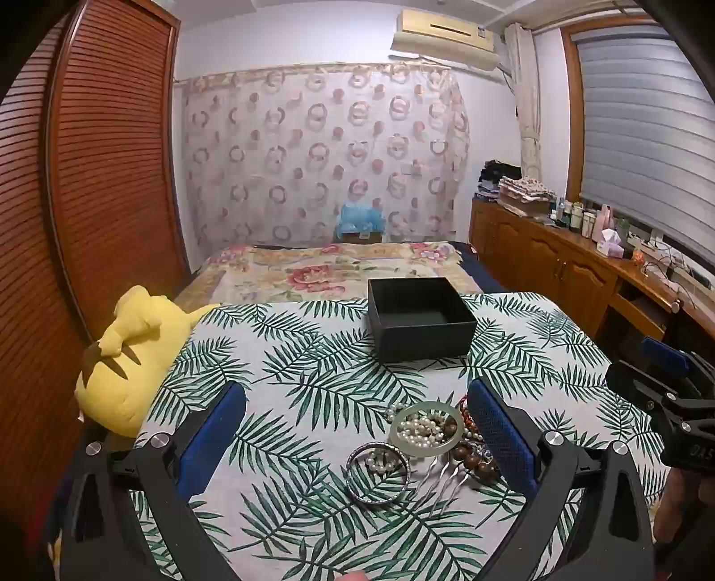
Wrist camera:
Please report the distance between the lens and the spot at (234, 481). (Unit: millimeters) No need to be exact. Just the number. -> 201
Do you have the floral bedspread in sight? -> yes
I'd like the distance from the camera to the spot at (528, 112). (Unit: millimeters) No need to be exact. Just the number. -> 1454
Can you see a leaf-print cloth? -> yes
